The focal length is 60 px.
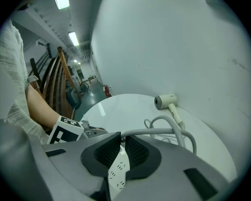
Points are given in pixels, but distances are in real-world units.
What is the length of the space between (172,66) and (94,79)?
4.281m

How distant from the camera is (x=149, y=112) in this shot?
332 millimetres

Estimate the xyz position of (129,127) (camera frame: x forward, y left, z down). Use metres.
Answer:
(0.280, -0.016, 0.128)

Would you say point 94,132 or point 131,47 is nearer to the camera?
point 94,132

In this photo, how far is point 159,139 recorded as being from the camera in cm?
21.1

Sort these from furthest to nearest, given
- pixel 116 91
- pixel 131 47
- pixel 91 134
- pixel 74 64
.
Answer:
pixel 74 64 → pixel 116 91 → pixel 131 47 → pixel 91 134

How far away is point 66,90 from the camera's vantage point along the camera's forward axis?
1.390 metres

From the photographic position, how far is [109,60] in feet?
3.084

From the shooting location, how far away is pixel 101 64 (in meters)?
1.514

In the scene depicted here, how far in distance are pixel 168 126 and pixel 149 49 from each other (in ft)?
1.472

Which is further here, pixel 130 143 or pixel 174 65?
pixel 174 65

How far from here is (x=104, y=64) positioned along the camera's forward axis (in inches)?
49.67

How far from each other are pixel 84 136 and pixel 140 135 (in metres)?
0.122

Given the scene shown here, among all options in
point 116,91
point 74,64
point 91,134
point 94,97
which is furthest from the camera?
point 74,64

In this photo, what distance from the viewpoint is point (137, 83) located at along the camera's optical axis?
1.928 ft

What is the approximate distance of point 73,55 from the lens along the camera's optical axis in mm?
2283

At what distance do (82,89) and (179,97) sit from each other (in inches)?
141.16

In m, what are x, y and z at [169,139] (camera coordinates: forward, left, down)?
(0.197, -0.175, 0.157)

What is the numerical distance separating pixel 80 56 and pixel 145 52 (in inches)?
164.82

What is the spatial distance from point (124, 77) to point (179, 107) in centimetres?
63.7

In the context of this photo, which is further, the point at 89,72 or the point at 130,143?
the point at 89,72

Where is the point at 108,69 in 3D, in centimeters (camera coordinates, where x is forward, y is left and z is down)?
(119.1, 35.2, -65.4)

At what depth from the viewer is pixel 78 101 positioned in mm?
1820
